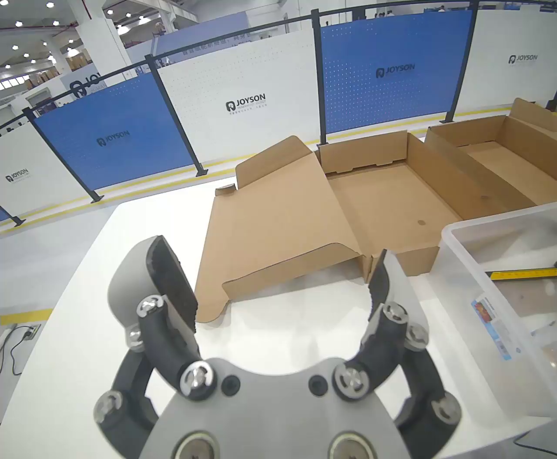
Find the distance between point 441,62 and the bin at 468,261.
They're about 2.760 m apart.
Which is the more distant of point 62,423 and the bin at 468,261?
Point 62,423 is further away.
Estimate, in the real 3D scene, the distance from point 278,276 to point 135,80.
Just about 2.516 m.
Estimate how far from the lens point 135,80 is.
Approximately 1.821 m.
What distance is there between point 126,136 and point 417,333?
Somewhere around 2.869 m.
